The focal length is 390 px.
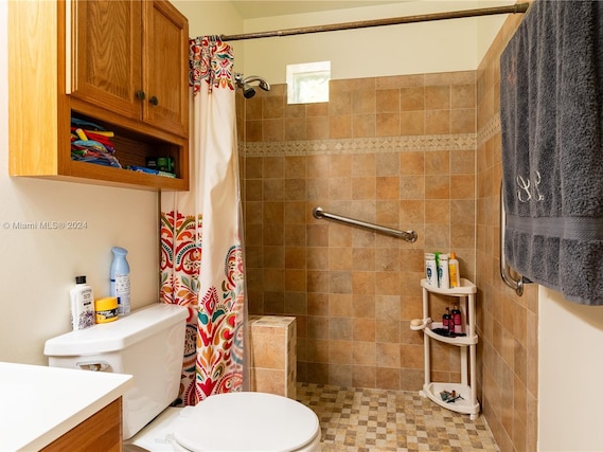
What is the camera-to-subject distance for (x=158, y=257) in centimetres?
169

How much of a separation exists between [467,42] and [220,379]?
237cm

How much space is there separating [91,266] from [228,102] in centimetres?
86

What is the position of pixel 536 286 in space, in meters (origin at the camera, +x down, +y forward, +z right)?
(0.22, 1.41, 0.85)

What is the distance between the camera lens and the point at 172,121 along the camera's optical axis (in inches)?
58.5

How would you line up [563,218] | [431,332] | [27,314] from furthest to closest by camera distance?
[431,332] > [27,314] > [563,218]

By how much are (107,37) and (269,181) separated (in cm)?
158

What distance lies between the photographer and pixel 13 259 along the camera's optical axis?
3.43 feet

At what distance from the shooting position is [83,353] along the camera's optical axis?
111cm

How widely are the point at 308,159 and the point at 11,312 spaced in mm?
1903

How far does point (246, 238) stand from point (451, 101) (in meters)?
1.60

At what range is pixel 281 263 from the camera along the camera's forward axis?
2.66 metres

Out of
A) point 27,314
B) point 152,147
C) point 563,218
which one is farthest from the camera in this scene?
point 152,147

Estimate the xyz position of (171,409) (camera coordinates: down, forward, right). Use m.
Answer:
(0.69, 1.44, -0.49)

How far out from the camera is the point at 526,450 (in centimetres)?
152

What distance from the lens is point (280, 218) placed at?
265 cm

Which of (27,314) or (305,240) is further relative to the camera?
(305,240)

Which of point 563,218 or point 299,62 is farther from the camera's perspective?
point 299,62

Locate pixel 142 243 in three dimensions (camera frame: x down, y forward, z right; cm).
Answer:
(8, 159, -66)

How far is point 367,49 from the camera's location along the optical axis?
8.28 feet

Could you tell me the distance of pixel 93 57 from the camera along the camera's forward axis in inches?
42.9

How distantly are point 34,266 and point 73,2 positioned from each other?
2.45ft

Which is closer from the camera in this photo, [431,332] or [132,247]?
[132,247]
